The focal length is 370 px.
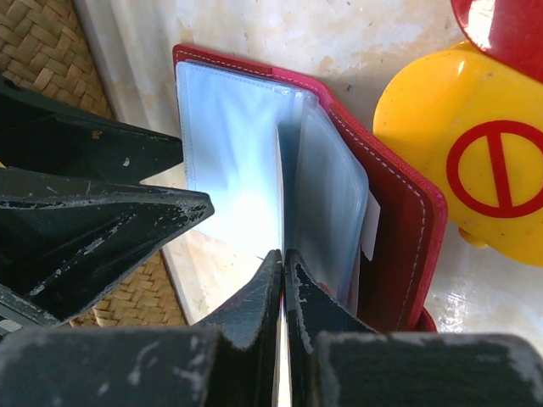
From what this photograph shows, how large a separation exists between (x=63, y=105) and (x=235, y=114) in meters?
0.081

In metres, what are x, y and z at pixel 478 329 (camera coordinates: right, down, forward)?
(0.082, 0.050, 0.138)

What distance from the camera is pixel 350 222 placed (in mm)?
110

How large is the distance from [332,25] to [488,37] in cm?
6.4

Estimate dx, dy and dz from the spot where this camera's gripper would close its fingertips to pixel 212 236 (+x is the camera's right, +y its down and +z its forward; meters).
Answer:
(-0.042, -0.001, 0.082)

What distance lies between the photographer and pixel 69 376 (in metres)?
0.032

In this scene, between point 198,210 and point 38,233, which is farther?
point 198,210

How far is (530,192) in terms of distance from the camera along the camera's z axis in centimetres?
7.8

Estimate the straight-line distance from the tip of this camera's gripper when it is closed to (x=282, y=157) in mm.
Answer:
41

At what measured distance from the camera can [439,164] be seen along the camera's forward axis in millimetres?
89

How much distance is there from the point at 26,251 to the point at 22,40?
0.124 metres

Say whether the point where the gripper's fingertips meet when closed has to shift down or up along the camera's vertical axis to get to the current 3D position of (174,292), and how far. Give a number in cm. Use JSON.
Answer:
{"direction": "down", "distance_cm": 5.3}

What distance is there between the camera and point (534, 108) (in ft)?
0.233

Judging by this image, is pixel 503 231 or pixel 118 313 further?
pixel 118 313

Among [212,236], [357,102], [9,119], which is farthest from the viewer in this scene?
[212,236]

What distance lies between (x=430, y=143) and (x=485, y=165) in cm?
1.4

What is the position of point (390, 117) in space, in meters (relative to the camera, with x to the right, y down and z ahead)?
(0.031, -0.022, 0.093)

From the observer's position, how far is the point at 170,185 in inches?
9.49

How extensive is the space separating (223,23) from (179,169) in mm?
96

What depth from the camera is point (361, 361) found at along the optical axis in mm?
31

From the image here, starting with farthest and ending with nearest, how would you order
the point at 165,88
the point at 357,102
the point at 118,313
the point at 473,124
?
the point at 118,313
the point at 165,88
the point at 357,102
the point at 473,124

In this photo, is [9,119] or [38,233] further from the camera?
[9,119]

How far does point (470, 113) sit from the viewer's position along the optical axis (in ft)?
0.261

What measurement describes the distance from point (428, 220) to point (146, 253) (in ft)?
0.411

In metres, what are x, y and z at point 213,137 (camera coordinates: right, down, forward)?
(-0.027, -0.031, 0.175)

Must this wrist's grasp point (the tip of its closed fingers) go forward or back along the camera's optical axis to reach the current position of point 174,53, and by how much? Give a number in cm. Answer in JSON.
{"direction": "forward", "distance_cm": 3.3}

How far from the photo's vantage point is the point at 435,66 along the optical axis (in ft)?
0.264
